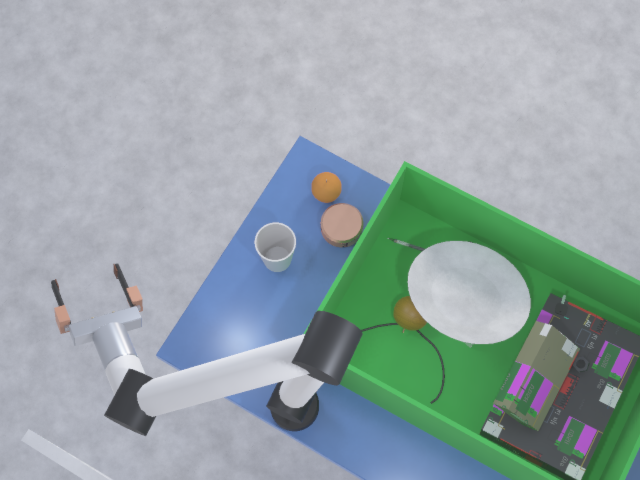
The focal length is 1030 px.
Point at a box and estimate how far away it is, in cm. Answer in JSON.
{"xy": [536, 375], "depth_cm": 183.7}
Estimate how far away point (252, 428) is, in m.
2.736
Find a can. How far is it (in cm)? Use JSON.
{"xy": [341, 225], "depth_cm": 204.8}
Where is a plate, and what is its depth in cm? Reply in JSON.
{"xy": [469, 292], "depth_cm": 192.0}
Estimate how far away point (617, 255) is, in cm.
289.6
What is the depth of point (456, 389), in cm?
197.2
